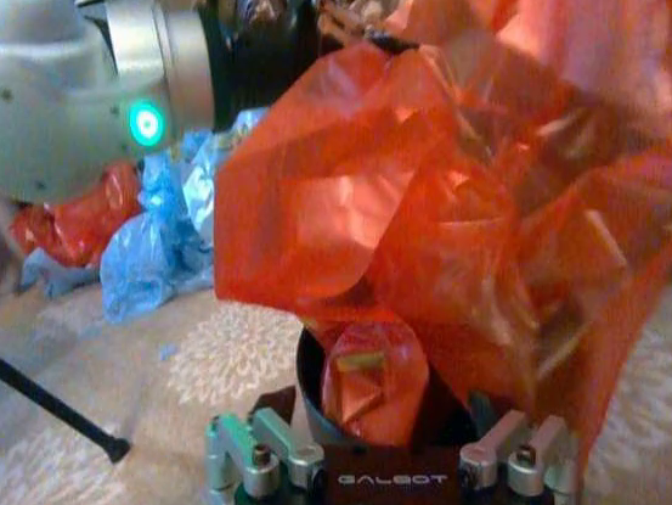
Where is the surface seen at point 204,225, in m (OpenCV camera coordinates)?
(-0.342, -0.052, 1.060)

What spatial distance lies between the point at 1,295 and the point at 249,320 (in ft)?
3.442

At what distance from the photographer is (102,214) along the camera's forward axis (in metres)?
1.196

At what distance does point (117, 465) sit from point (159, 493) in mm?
115

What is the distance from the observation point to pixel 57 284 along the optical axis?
4.156 feet

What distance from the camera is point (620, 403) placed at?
52.2 centimetres

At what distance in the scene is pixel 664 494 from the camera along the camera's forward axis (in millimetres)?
419

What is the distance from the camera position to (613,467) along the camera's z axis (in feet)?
1.501

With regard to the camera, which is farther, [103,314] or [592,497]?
[103,314]

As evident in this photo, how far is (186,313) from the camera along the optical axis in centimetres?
101.1

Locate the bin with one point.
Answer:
(315, 396)

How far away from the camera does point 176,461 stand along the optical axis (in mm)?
635

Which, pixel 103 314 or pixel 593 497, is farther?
pixel 103 314

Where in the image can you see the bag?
[452,202]

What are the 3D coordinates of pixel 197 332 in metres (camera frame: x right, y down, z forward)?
(-0.316, 0.139, 0.923)

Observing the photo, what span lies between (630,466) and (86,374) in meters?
1.005

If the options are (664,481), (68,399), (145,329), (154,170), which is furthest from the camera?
(154,170)

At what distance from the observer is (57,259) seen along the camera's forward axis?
1.250 metres

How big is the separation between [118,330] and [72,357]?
10.4 cm
